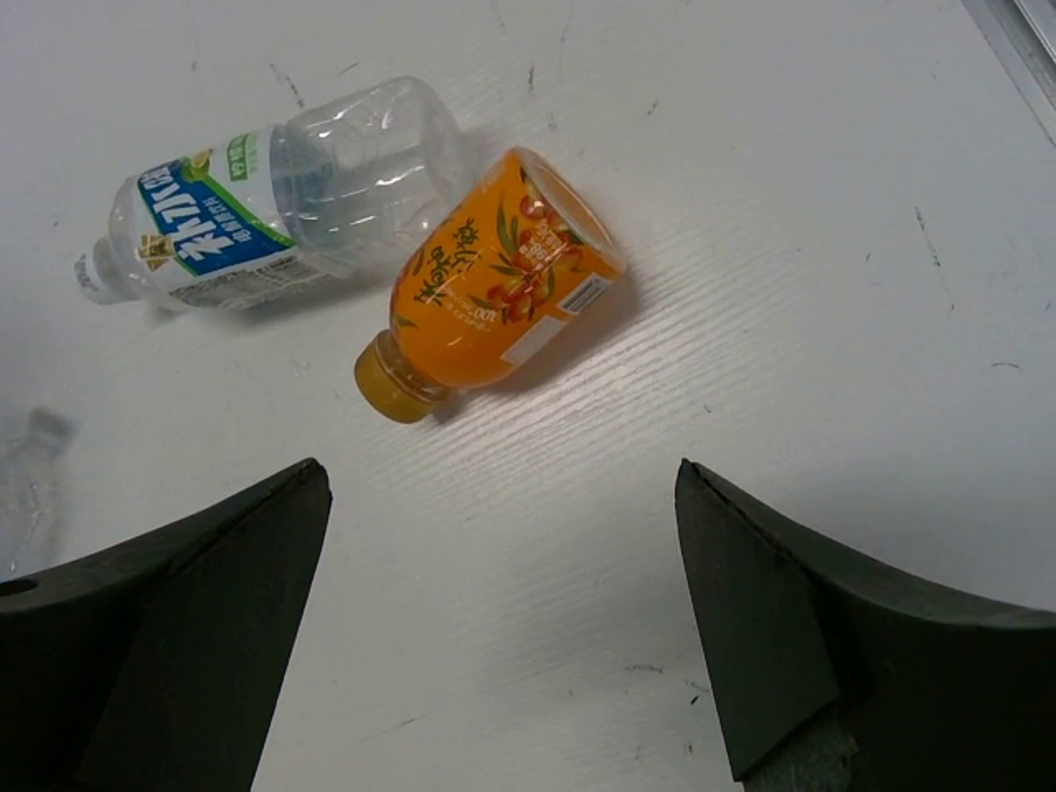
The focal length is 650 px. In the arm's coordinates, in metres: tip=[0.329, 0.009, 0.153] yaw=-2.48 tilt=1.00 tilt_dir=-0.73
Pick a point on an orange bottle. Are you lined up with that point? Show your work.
Orange bottle: at (522, 256)
Where the gripper would land if lowered vertically: (602, 472)
Gap right in the picture ~ -0.016 m
Gap up in the picture ~ 0.076 m
Picture right, in the arm's axes = (cos(yaw), sin(yaw)) = (cos(-2.48), sin(-2.48)) = (-0.789, -0.614)
Picture up, in the arm's axes = (-sin(yaw), cos(yaw)) = (0.614, -0.789)
Move = gap right * picture right + gap up * picture up = -0.016 * (-0.789, -0.614) + 0.076 * (0.614, -0.789) = (0.059, -0.050) m
Target = tip + move = (0.329, 0.009) + (0.059, -0.050) = (0.388, -0.041) m
Distance to move = sqrt(0.059**2 + (-0.050)**2) = 0.077 m
Lined up (within 0.02 m)? 0.077 >= 0.02, so no
